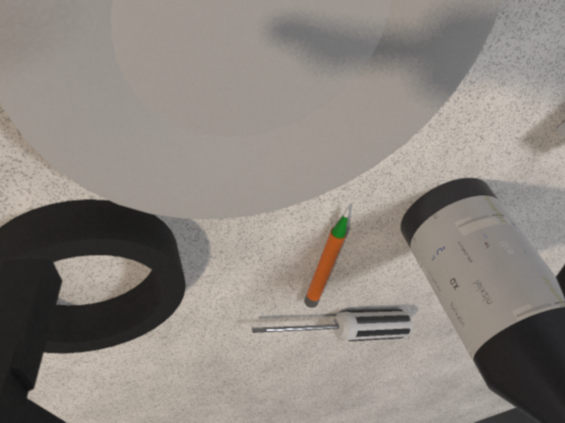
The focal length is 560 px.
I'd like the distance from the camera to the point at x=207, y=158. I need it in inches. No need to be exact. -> ~10in
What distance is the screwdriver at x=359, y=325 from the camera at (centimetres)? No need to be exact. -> ~41cm
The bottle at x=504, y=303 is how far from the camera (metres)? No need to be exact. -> ~0.28m
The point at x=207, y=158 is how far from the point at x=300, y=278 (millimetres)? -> ~142mm
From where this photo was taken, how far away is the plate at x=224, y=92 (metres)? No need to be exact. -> ~0.23m
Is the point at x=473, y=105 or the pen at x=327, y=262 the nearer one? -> The point at x=473, y=105
